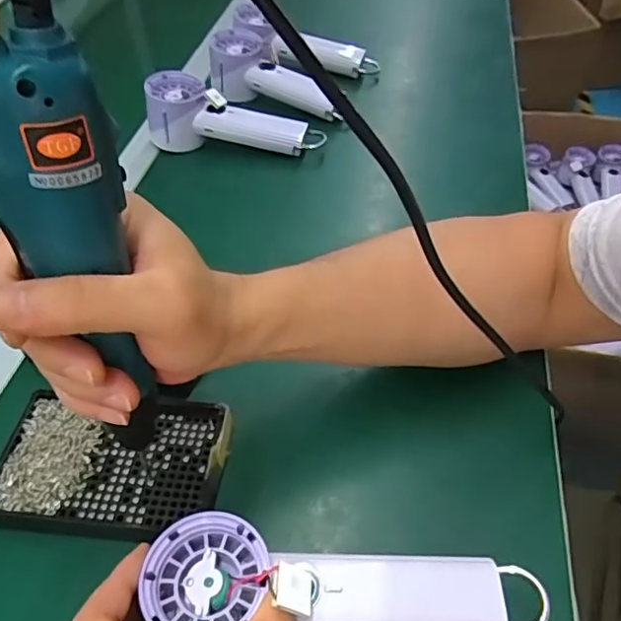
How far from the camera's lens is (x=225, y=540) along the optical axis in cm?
28.0

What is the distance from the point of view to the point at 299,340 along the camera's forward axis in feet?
0.97

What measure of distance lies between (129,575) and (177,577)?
0.02 m

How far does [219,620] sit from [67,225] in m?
0.19

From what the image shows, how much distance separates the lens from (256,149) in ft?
2.01

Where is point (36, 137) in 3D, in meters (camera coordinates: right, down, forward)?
(-0.085, -0.053, 0.173)

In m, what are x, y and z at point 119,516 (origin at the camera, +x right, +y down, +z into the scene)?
(-0.115, 0.124, 0.324)

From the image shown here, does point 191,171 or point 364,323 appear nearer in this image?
point 364,323

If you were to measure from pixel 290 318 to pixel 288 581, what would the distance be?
0.13 meters

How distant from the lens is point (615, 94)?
2.42m

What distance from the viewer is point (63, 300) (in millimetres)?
198

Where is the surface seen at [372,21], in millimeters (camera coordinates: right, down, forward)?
(113, -532, 1043)

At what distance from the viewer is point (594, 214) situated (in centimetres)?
33.3

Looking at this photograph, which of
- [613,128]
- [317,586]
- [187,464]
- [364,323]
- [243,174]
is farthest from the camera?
[613,128]

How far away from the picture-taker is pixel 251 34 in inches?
27.20

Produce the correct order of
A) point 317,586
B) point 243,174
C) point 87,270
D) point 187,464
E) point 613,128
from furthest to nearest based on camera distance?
point 613,128 → point 243,174 → point 187,464 → point 317,586 → point 87,270

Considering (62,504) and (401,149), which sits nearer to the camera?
(62,504)

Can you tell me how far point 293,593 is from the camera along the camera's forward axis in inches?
9.73

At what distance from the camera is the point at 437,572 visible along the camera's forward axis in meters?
0.27

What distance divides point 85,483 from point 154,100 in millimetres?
414

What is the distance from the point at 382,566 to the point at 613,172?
4.110ft

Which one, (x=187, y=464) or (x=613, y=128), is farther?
(x=613, y=128)

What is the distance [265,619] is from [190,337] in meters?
0.13
